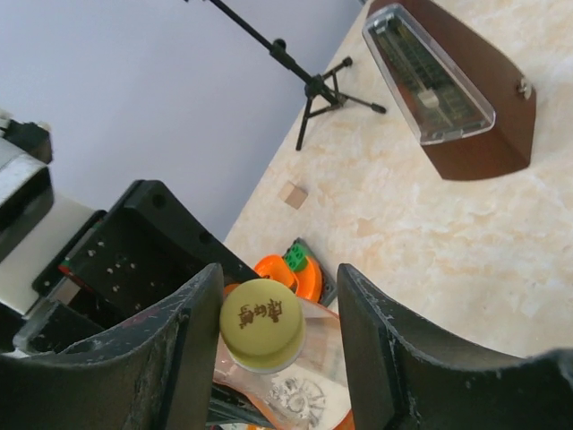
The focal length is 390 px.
Question: If the brown wooden metronome were nudged slightly to the left from the camera's view, would the brown wooden metronome and the yellow cap located at column 260, row 313 end up closer together or further apart? Format: JSON
Answer: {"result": "closer together"}

Question: Viewed from the camera, which direction does the brown wooden metronome move if it trades places with the yellow cap located at column 260, row 313: right or left? Format: JSON
Answer: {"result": "left"}

Question: If a ripple spread out evenly in all directions from the camera, which object would it pass second, the yellow cap located at column 260, row 313 or the brown wooden metronome? Format: JSON
Answer: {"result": "the brown wooden metronome"}

